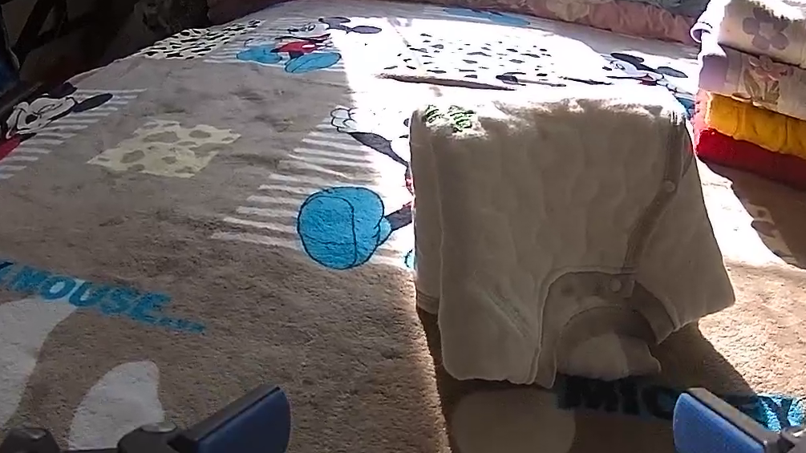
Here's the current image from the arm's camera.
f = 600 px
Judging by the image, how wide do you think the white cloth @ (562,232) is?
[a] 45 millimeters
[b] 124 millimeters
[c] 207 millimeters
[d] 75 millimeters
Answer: [c]
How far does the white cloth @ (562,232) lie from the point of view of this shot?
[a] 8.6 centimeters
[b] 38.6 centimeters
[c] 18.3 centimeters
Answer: [b]
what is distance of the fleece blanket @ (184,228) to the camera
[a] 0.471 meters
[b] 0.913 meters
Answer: [a]
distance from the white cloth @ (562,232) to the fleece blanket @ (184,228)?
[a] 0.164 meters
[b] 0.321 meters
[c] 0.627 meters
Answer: [b]
